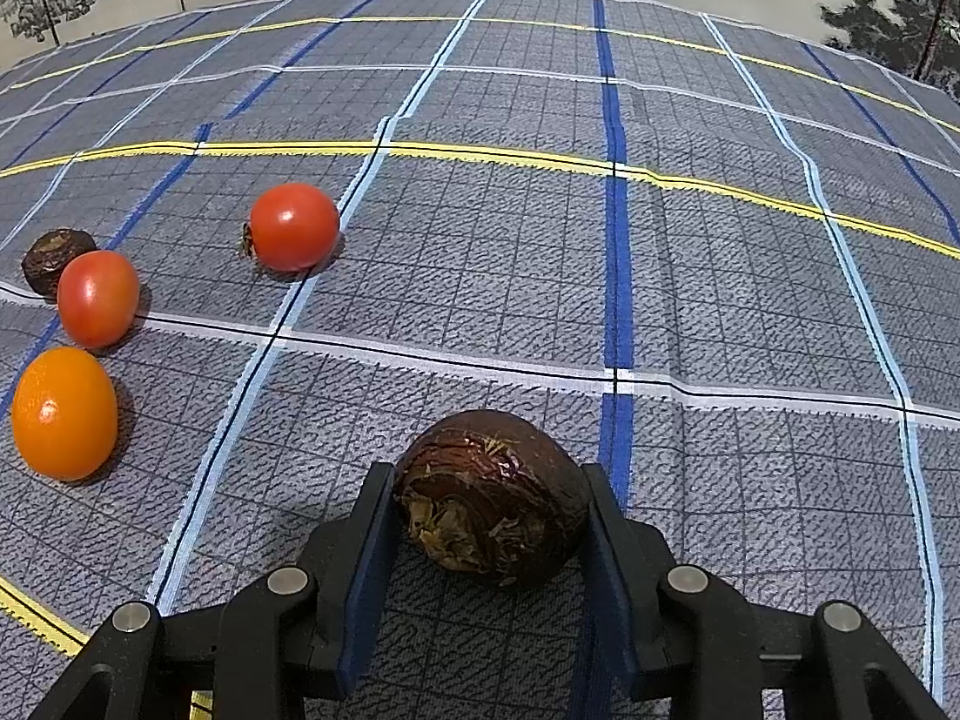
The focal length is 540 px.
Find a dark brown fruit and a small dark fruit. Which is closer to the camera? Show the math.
Dark brown fruit: pixel (493, 501), depth: about 9.1 cm
Small dark fruit: pixel (53, 261), depth: about 15.8 cm
Compare the depths: 9.1 < 15.8
Closer to the camera: dark brown fruit
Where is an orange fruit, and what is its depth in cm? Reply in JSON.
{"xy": [63, 412], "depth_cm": 10.8}
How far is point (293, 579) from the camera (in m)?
0.074
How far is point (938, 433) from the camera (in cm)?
13.0
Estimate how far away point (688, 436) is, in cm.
13.5
